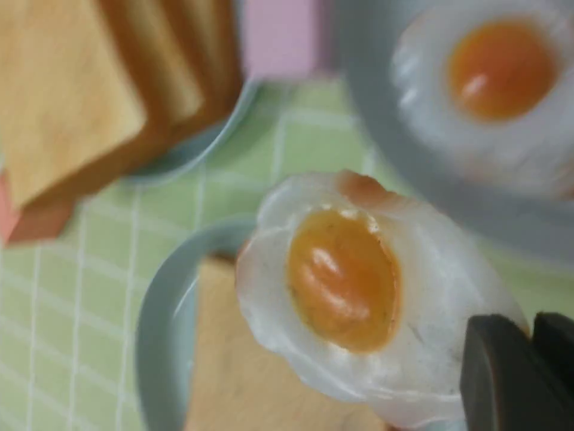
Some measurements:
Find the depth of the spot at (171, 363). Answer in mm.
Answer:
312 mm.
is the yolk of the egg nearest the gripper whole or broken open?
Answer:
the yolk looks whole.
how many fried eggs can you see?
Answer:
there are two fried eggs.
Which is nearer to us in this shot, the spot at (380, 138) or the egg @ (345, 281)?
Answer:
The egg @ (345, 281).
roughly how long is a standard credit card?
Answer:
about 8.5 cm
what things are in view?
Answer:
i can see fried eggs, slices of bread or toast, plates, a grey pan or dish, a pink object, a checked green cloth and dark gripper tips.
